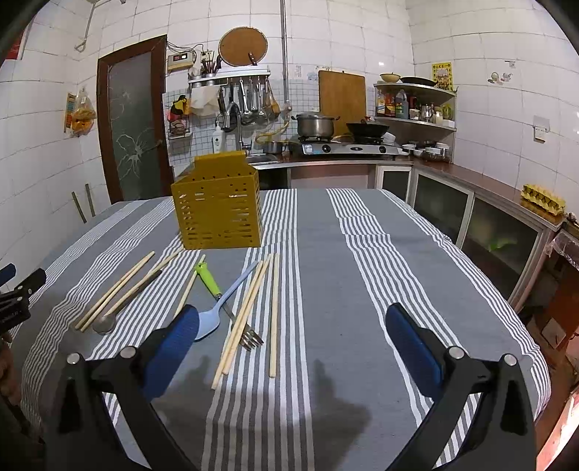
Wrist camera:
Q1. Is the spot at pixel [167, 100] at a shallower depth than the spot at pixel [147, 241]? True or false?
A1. false

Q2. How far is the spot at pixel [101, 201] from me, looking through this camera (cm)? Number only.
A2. 144

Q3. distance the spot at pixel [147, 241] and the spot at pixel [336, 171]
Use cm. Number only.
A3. 114

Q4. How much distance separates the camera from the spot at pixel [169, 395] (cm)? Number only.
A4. 15

